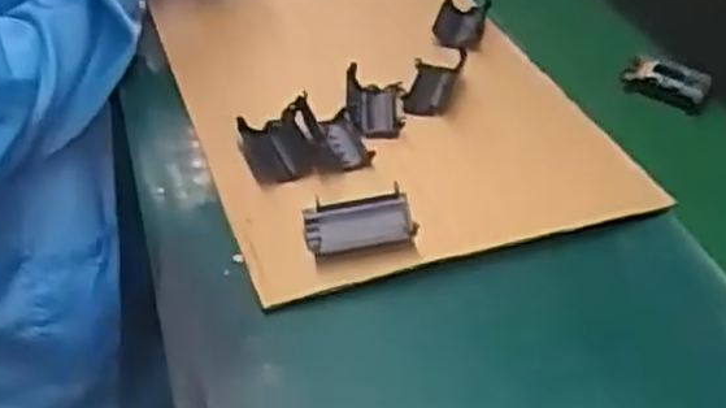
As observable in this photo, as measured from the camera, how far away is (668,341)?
54.2 cm

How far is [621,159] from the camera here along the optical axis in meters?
0.69

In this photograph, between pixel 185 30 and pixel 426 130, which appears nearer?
pixel 426 130

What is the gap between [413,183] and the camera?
703 millimetres

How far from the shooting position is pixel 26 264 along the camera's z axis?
83.9 centimetres

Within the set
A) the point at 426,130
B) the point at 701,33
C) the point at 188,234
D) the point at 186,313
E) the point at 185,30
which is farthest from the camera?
the point at 701,33

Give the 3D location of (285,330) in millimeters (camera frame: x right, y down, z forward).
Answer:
(-48, 78, 569)

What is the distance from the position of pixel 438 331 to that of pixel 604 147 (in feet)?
0.78

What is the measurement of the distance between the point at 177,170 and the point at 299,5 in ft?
1.09

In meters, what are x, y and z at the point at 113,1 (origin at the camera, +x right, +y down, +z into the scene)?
(-0.203, -0.164, 0.753)

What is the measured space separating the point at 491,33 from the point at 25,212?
0.45 meters

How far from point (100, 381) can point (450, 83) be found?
471mm

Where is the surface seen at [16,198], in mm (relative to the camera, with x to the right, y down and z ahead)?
(-308, -5, 816)

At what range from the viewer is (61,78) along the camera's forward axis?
78.8cm

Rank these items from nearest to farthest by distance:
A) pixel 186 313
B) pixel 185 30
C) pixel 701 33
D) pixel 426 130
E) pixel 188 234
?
pixel 186 313
pixel 188 234
pixel 426 130
pixel 185 30
pixel 701 33

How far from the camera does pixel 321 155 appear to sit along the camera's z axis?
2.239 ft

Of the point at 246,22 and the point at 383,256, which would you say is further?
the point at 246,22

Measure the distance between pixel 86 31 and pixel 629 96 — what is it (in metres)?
0.47

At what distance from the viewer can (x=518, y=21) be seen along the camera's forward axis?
1153 mm

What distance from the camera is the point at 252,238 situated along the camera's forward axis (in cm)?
64.0

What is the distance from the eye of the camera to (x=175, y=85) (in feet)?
2.60

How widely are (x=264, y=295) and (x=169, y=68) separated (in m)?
0.32

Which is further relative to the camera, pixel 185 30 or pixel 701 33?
pixel 701 33
